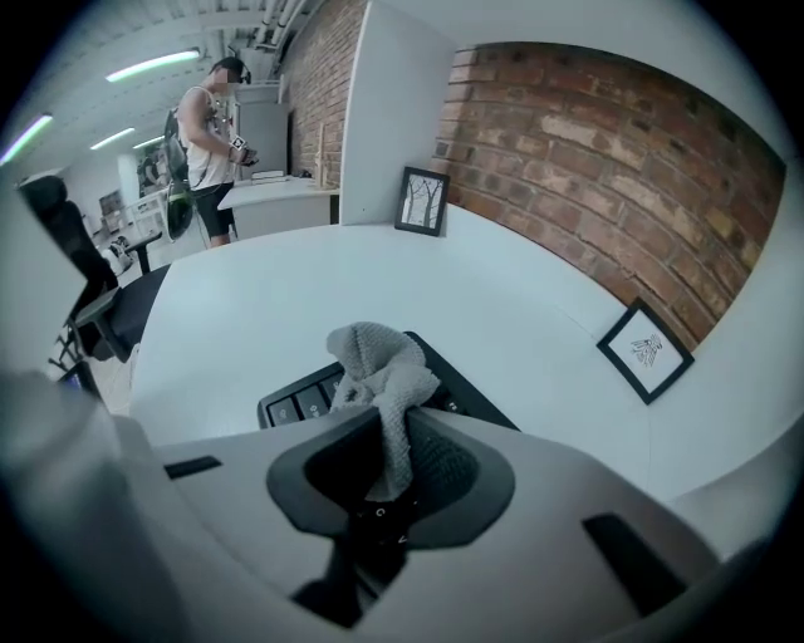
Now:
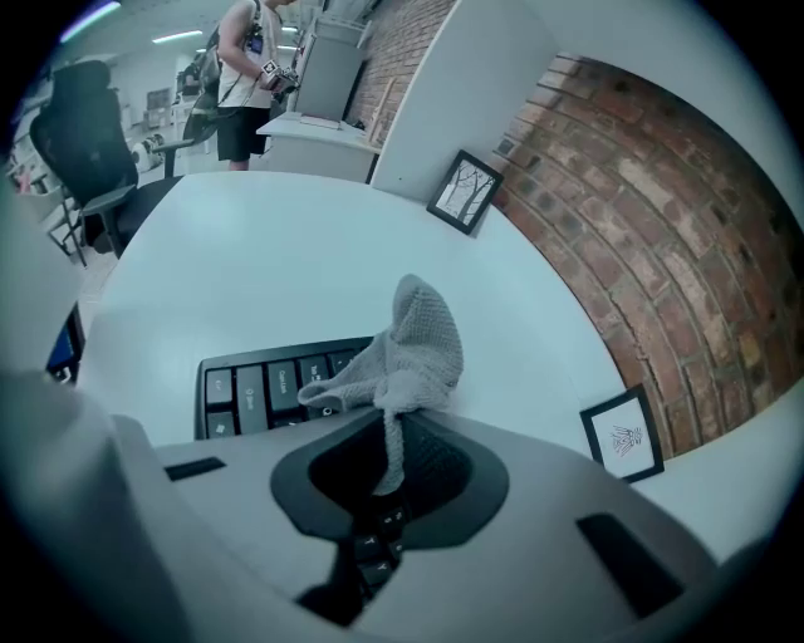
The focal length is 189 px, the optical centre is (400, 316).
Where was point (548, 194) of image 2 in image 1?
[492, 175]
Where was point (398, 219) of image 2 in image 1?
[375, 243]
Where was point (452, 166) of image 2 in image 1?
[403, 183]
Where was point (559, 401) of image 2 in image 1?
[573, 341]
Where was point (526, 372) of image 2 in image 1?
[533, 327]
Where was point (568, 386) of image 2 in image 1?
[576, 327]
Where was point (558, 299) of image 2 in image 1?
[535, 258]
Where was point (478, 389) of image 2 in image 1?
[497, 353]
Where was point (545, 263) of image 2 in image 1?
[512, 233]
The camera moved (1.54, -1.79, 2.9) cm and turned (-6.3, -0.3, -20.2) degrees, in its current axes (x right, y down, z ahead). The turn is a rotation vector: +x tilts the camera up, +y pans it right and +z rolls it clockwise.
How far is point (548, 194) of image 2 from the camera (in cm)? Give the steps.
Match in image 1: (492, 175)
Lens distortion: too large to triangulate
Depth by eye ≈ 31.3 cm
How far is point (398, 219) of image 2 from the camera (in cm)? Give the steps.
Match in image 1: (375, 243)
Lens distortion: small
Corrected for the turn = (375, 243) rotated by (6.3, 0.3, 20.2) degrees = (407, 214)
Disparity in x = 407 - 398 = 9 px, too small to triangulate
Depth by eye ≈ 30.9 cm
